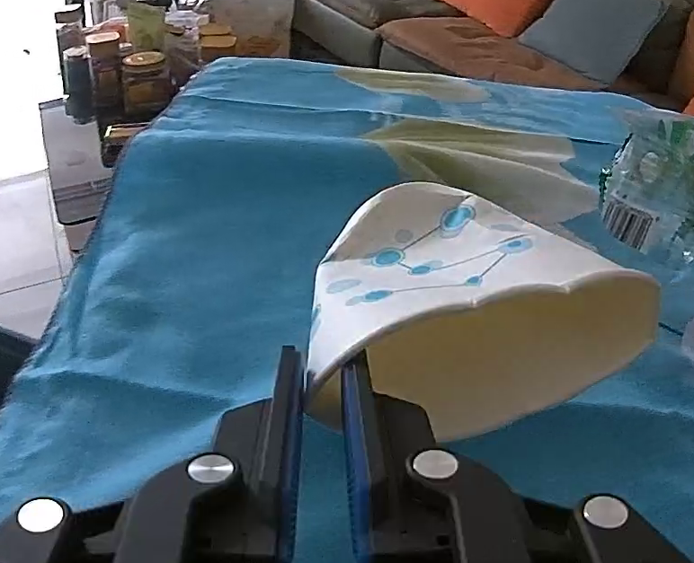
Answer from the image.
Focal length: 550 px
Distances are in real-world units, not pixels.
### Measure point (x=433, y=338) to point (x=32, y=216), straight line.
approximately 62.0in

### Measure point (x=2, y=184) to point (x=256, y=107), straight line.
approximately 61.7in

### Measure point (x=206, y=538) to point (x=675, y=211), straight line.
approximately 8.4in

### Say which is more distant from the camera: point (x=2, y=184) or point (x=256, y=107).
point (x=2, y=184)

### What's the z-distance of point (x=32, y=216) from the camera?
approximately 55.4in

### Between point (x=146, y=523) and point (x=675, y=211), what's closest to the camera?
point (x=146, y=523)

